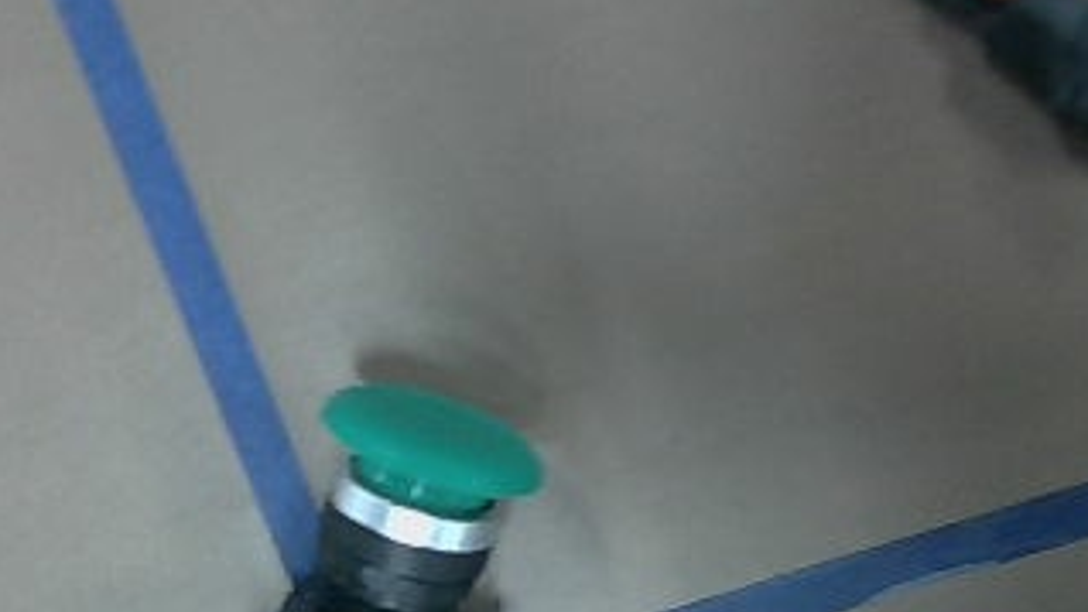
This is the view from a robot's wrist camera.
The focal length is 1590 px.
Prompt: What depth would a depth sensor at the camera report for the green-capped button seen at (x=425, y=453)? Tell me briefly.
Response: The camera sees the green-capped button seen at (x=425, y=453) at a depth of 10.1 in.

